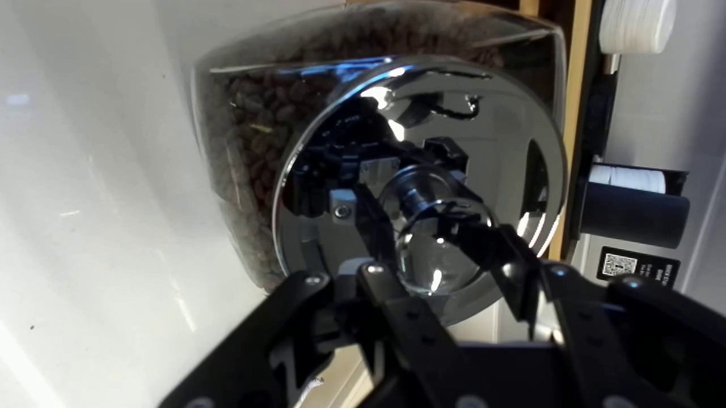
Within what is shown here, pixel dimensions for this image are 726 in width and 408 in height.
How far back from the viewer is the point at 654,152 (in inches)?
16.29

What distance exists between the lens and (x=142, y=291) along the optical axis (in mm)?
244

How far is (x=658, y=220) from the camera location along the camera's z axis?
1.136 ft

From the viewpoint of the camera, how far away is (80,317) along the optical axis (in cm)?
21.6

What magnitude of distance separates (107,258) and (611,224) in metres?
0.382

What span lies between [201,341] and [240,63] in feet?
0.643

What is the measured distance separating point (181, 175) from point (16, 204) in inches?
3.24

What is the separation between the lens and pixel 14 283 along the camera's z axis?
0.621ft

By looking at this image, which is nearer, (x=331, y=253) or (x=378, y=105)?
(x=378, y=105)

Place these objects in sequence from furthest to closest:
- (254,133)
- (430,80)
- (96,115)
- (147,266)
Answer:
(147,266) > (96,115) > (254,133) > (430,80)

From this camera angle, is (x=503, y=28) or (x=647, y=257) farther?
(x=647, y=257)

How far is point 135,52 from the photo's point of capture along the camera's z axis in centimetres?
21.8

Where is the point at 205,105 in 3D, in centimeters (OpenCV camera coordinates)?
(-7.6, -4.8, 19.9)

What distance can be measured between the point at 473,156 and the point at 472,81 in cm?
3.6

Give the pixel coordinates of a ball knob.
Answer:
[441,255]

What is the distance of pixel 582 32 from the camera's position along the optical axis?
0.956 feet

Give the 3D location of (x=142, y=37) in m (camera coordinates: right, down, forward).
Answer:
(-0.118, -0.088, 0.219)

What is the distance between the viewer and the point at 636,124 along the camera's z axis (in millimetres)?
409
